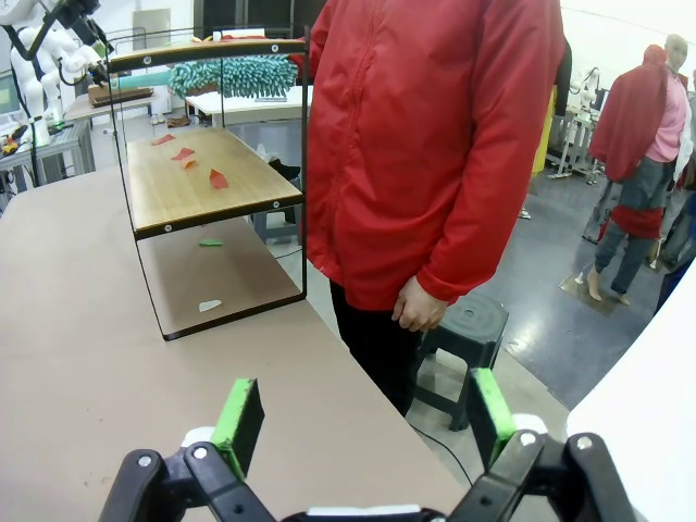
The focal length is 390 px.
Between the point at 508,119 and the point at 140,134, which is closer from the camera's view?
the point at 508,119

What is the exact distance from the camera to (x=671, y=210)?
2.291 metres

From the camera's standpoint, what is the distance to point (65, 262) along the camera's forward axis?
0.589 metres

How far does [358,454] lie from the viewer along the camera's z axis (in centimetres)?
36.3

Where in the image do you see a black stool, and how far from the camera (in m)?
(468, 326), 1.219 m

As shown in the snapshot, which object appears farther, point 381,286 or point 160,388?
point 381,286

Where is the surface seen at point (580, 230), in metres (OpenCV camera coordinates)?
(2.010, -0.361, 2.976)

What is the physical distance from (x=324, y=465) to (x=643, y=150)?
2.160m

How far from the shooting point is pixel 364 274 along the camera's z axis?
650mm

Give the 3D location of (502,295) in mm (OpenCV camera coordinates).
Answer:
(891, 136, 2137)

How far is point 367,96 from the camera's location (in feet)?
1.718

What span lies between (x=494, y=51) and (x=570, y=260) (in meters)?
2.549

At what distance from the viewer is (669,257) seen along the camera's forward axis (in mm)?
2439

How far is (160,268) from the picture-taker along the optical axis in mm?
600

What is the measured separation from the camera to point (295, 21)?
640.0cm

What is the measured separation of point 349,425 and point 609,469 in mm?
345

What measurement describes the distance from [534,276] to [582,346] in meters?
0.628

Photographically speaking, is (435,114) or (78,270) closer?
(435,114)
